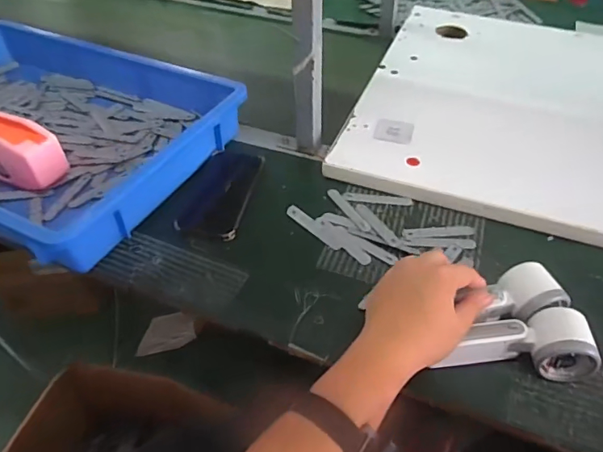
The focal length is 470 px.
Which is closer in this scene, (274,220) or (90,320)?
(274,220)

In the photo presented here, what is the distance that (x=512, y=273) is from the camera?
0.508 metres

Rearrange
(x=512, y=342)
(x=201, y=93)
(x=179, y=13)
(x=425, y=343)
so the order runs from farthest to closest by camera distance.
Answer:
(x=179, y=13) > (x=201, y=93) > (x=512, y=342) > (x=425, y=343)

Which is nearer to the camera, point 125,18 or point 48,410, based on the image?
point 48,410

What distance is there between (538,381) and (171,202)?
0.494 m

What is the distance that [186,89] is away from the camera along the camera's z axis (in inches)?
31.01

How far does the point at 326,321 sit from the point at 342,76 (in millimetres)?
681

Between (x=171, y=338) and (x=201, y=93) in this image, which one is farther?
(x=171, y=338)

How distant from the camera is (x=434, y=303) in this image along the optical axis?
0.415 metres

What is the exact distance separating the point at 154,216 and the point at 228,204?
99 millimetres

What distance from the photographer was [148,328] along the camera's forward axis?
1319 millimetres

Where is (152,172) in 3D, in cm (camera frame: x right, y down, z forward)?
(-18.9, -6.8, 60.5)

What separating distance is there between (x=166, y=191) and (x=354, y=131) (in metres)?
0.292

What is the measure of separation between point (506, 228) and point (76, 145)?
648mm

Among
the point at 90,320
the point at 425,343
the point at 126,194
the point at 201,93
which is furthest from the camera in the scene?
the point at 90,320

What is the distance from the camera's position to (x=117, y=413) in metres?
0.943

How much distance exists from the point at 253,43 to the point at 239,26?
0.048 metres

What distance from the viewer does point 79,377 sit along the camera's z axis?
838 millimetres

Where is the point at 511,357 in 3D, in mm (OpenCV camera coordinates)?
(213, 134, 474)

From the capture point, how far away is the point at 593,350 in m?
0.439

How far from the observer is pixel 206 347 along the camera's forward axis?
4.439 ft

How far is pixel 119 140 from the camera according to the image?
74.9cm

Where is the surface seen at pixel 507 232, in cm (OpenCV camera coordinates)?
(26.9, 0.8, 61.2)
